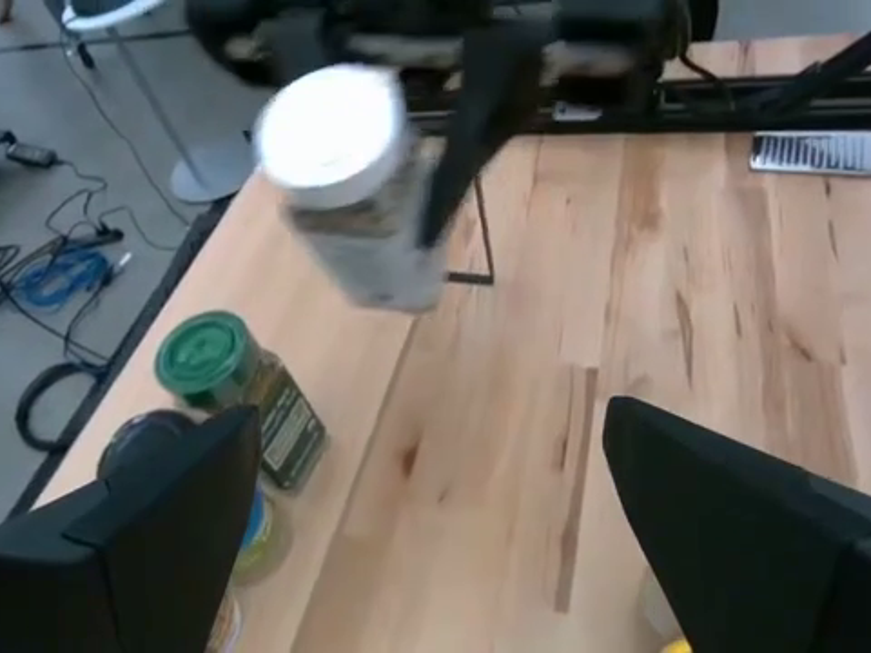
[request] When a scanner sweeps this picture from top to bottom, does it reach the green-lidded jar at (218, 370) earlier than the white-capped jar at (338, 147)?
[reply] No
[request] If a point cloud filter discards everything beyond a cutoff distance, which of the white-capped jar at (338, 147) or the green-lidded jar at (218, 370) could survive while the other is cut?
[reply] The white-capped jar
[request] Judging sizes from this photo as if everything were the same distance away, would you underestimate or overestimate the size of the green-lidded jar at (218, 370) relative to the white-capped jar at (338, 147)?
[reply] Underestimate
